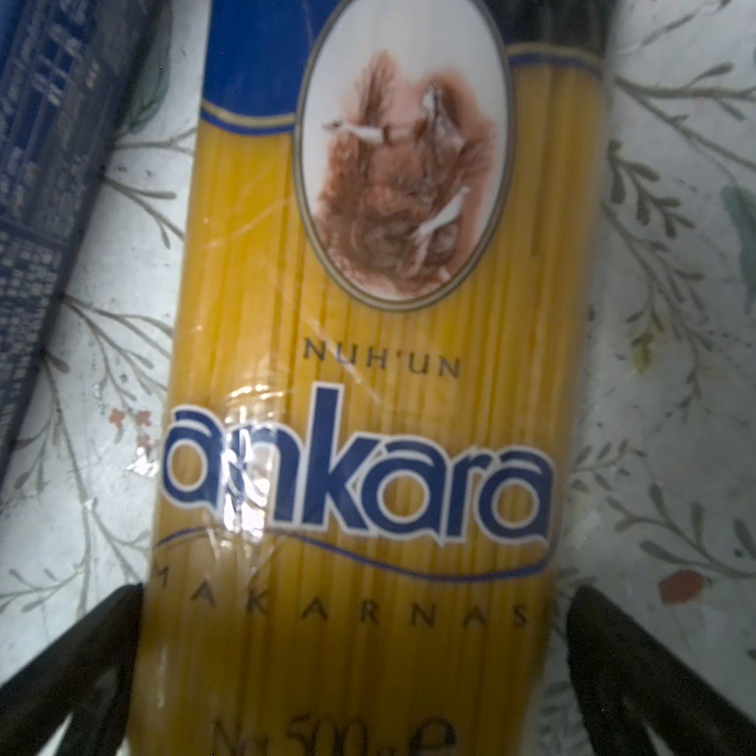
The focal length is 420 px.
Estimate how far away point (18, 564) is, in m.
0.101
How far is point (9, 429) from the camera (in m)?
0.096
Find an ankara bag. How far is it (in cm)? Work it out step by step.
Position in the image: (365, 392)
Endpoints: (172, 362), (573, 409)
Apparent size = √((573 - 172)² + (409 - 362)²) = 404 px
True size ≈ 7.6 cm
Distance = focal length × true size / apparent size = 420 × 7.6 / 404 = 7.9 cm
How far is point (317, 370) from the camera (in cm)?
7.4
